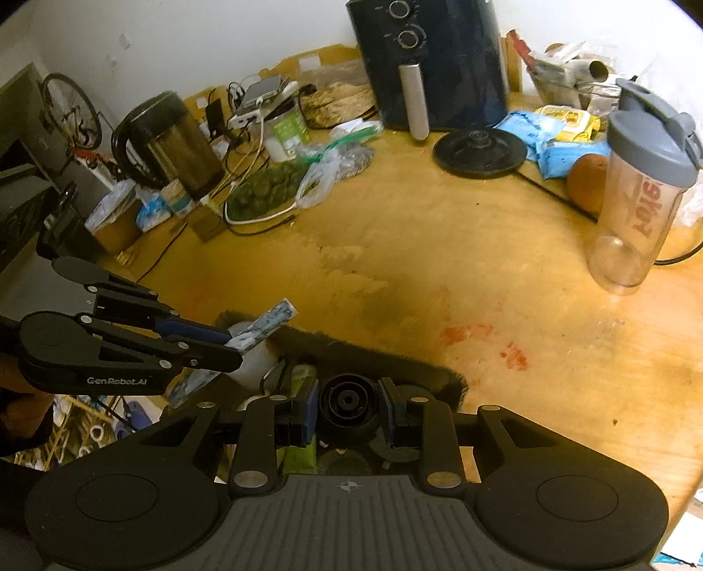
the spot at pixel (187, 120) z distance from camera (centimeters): 58
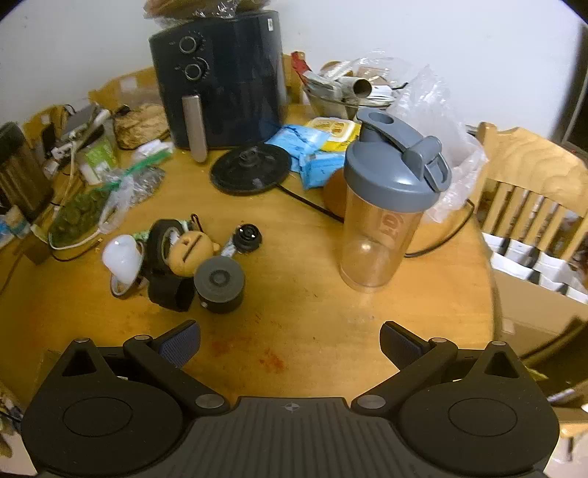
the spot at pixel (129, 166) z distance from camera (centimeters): 53
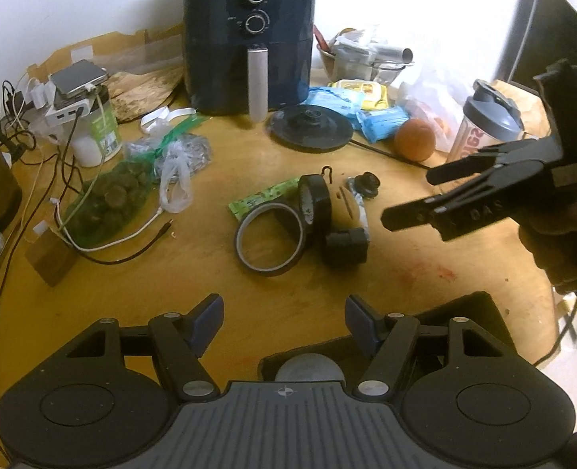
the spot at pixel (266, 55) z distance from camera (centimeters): 41
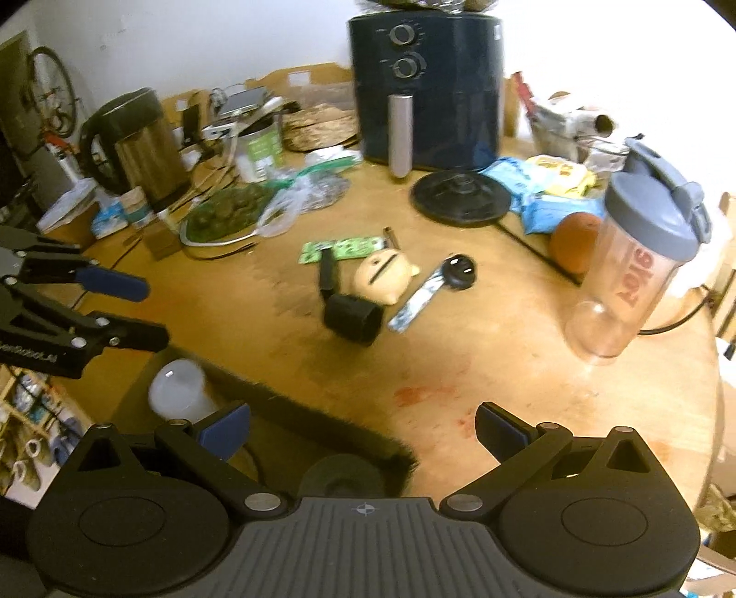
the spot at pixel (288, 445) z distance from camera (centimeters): 27
